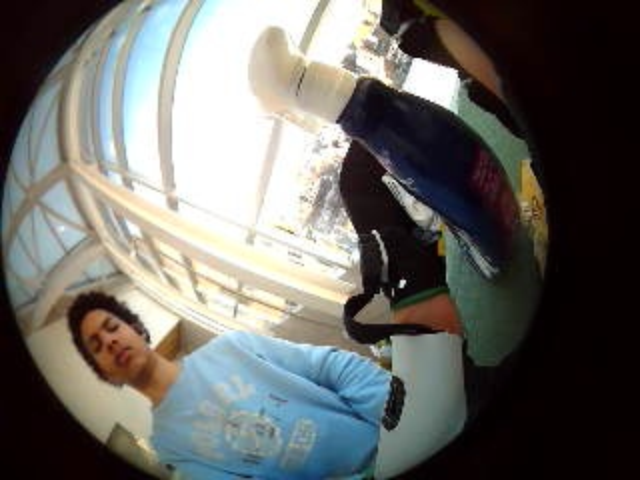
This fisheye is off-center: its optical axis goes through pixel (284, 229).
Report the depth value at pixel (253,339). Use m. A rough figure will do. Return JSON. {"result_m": 0.3}
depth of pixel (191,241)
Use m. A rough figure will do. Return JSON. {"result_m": 1.4}
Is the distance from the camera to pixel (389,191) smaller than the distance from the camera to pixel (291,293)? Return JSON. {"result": true}
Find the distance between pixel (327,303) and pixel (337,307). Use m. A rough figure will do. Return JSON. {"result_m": 0.1}
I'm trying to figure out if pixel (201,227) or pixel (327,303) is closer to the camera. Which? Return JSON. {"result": "pixel (327,303)"}
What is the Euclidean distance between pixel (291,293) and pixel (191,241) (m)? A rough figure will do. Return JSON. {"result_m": 1.1}
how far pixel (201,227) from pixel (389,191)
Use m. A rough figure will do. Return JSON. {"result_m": 1.7}
